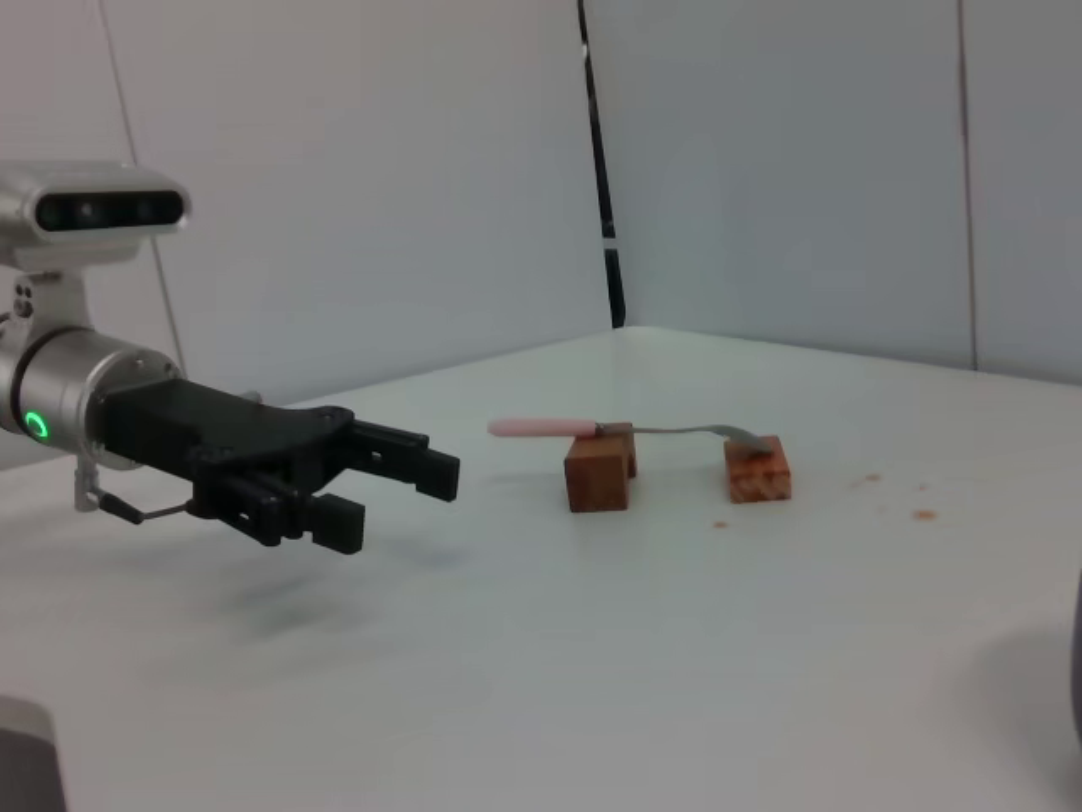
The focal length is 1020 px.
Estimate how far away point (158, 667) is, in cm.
43.1
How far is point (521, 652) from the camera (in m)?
0.403
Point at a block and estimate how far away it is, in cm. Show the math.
Position in the image: (756, 477)
Opposite edges: (728, 472), (789, 467)
Apparent size = sqrt((789 - 728)^2 + (472 - 467)^2) = 61 px
Real size ≈ 3.1 cm
Distance from the camera = focal length * real size / apparent size = 1020 * 3.1 / 61 = 51.8 cm
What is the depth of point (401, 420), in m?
0.809
